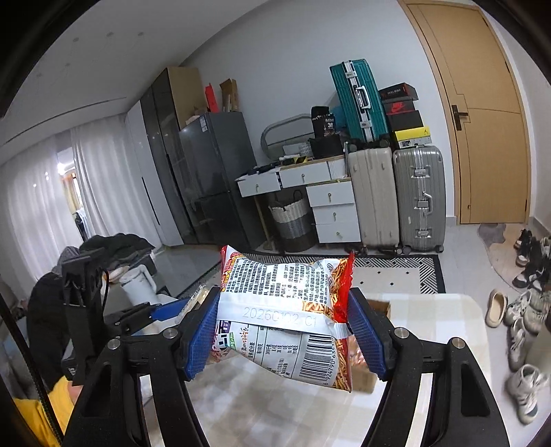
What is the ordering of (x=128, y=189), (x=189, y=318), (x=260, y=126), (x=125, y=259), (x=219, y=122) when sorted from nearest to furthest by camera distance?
1. (x=189, y=318)
2. (x=125, y=259)
3. (x=219, y=122)
4. (x=260, y=126)
5. (x=128, y=189)

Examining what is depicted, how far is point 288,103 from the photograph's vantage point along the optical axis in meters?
2.013

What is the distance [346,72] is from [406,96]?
0.547 metres

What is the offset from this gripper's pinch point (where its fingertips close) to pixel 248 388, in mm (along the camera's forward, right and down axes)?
(258, -85, 310)

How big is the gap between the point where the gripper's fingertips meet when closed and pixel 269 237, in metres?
2.369

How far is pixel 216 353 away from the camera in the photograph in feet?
0.324

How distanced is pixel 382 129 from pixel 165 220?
334.9cm

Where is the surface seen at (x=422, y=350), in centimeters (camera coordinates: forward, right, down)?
(5.9, 5.2, 4.3)

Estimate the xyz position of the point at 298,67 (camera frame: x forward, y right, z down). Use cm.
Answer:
(176.3, 15.3, -186.0)

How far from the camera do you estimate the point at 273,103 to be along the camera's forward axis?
2.076 metres

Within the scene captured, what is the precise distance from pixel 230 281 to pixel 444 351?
0.375ft

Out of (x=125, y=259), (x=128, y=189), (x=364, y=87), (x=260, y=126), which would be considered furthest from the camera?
(x=128, y=189)

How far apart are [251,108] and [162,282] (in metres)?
2.217

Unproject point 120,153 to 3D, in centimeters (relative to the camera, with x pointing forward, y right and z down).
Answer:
(271.1, -292.7, -149.2)

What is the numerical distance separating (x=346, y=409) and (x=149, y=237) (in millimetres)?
4092

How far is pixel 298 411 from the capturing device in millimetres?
311

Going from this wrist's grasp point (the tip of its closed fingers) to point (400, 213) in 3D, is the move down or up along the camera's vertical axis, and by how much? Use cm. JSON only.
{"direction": "up", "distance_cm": 23.2}

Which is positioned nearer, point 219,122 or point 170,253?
point 219,122

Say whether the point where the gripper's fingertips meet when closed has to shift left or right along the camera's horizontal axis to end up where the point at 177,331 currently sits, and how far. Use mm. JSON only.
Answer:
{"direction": "left", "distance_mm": 45}

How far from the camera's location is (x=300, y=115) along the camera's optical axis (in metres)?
1.972

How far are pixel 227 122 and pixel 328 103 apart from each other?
112.8 cm

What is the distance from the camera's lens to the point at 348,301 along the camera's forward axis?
106 mm

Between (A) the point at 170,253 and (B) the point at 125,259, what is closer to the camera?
(B) the point at 125,259

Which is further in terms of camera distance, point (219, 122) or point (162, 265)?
point (162, 265)

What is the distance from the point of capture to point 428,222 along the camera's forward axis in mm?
1444

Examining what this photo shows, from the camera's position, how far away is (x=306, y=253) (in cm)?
217.4

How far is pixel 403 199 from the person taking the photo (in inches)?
58.92
